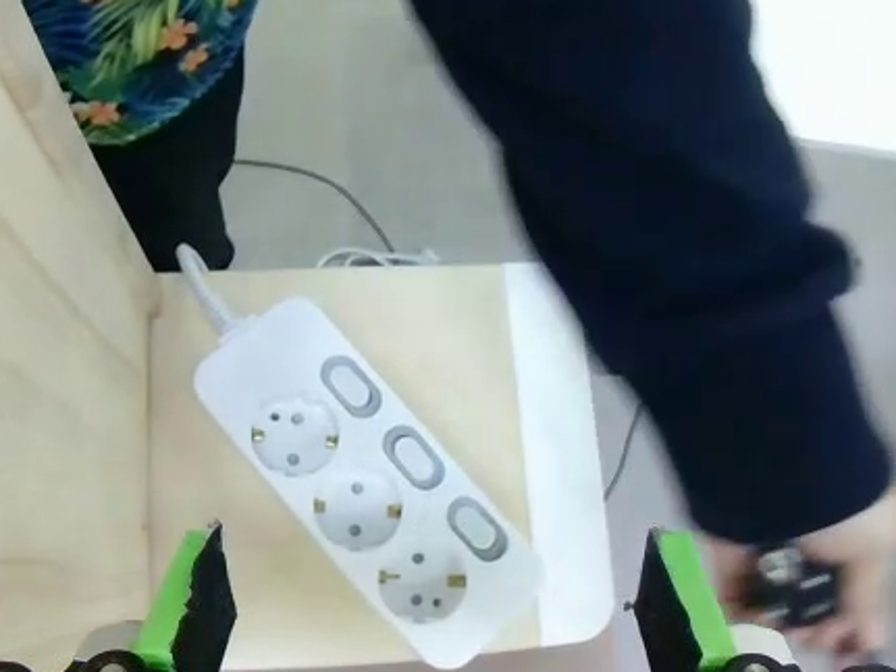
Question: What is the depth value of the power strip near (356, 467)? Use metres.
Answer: Approximately 0.324 metres

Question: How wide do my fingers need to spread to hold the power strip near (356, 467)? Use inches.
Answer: Approximately 2.7 inches

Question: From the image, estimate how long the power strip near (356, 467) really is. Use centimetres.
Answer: Approximately 17.9 centimetres

